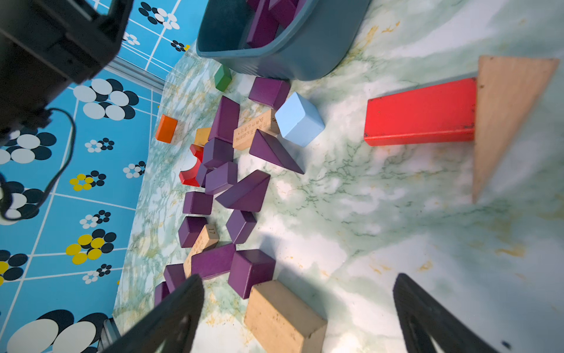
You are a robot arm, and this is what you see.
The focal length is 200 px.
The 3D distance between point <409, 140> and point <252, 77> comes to 23.4cm.
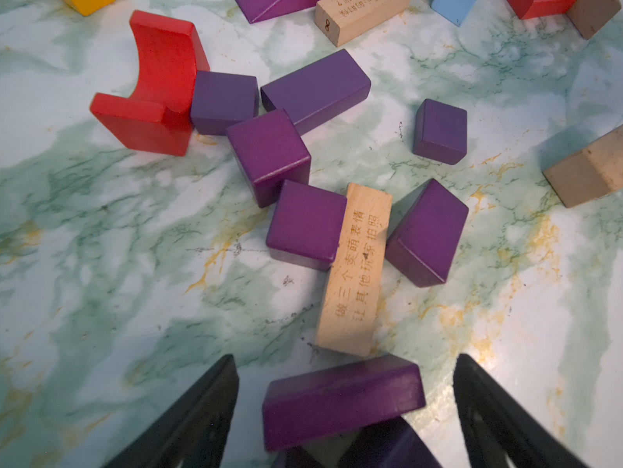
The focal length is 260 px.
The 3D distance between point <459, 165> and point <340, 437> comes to 15.8cm.
